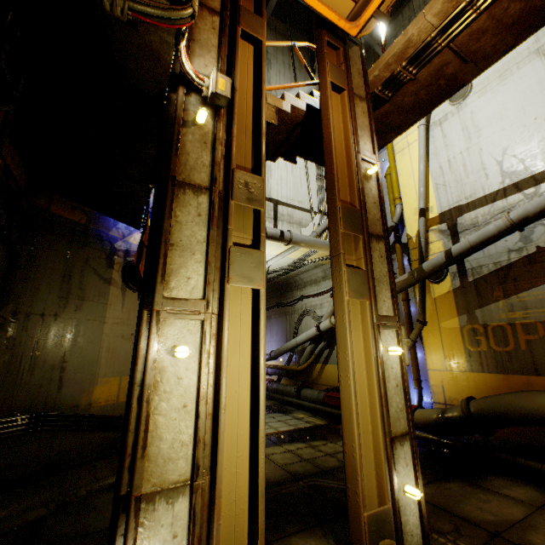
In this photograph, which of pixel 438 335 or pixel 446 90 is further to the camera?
pixel 438 335

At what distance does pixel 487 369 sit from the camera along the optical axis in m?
8.11

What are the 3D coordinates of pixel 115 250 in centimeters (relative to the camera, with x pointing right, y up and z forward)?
(-387, 54, 671)

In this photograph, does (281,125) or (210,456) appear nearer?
(210,456)

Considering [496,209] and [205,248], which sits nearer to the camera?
[205,248]

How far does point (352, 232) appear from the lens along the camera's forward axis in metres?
4.20

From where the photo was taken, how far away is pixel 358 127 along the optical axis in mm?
5148

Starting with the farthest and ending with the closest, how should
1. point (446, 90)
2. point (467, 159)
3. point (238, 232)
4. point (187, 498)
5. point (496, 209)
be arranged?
1. point (467, 159)
2. point (496, 209)
3. point (446, 90)
4. point (238, 232)
5. point (187, 498)

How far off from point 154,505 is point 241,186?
3275mm

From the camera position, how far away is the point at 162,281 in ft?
8.86

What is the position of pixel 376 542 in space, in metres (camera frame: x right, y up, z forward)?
(1.19, -3.07, 3.10)

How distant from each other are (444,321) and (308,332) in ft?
20.7

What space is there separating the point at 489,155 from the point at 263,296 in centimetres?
995

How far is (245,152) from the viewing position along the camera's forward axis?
3805mm

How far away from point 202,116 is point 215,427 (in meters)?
3.50

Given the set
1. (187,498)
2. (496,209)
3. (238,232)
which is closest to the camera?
(187,498)

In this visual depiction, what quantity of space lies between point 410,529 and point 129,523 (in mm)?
3446

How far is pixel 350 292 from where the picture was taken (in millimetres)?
3861

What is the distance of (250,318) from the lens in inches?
127

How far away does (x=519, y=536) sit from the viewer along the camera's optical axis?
3.99m

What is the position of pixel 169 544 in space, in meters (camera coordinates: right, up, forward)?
(-0.86, -2.26, 2.27)

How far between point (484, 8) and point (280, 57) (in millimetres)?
11478

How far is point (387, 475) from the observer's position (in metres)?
3.41
